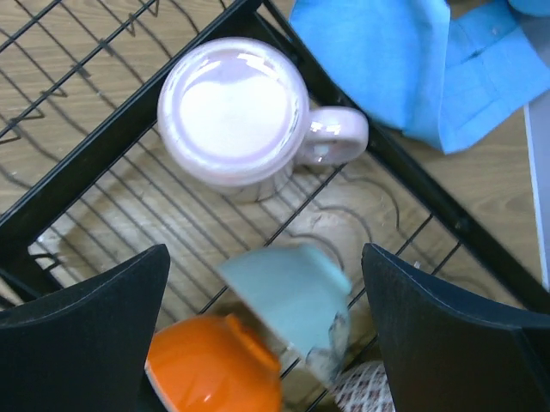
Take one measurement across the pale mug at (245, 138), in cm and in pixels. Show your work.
Physical size ≈ 8.1 cm
Opposite edges: (210, 186), (297, 70)
Apparent size = √((297 - 210)² + (186 - 70)²) = 145 px
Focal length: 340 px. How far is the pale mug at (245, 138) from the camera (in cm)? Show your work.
Distance = focal length · physical size / apparent size = 340 · 8.1 / 145 = 19.0 cm
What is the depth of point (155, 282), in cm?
13.3
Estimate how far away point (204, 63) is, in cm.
18.5
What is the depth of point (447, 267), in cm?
31.5
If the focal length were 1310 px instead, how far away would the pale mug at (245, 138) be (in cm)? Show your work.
Distance = focal length · physical size / apparent size = 1310 · 8.1 / 145 = 73.2 cm
